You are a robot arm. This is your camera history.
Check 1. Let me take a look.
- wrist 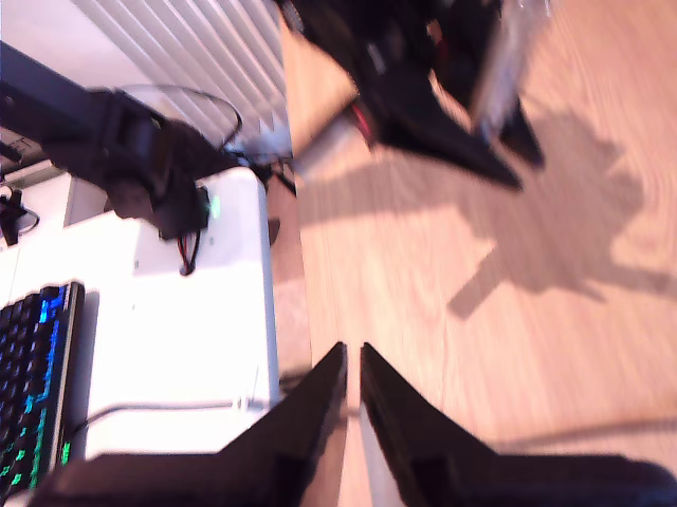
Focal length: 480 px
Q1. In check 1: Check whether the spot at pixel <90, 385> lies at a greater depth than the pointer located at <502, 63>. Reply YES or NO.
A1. YES

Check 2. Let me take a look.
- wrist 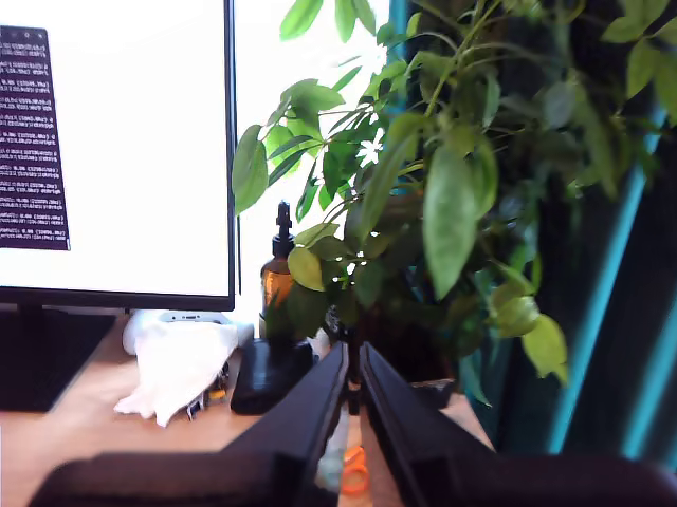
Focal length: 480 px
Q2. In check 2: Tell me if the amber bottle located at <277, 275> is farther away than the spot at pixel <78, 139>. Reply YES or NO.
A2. YES

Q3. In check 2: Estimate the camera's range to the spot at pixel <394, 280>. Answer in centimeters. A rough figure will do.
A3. 49 cm

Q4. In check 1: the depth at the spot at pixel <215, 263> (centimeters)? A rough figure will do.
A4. 50 cm

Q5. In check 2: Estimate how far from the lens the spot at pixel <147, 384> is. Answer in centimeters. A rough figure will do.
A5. 52 cm

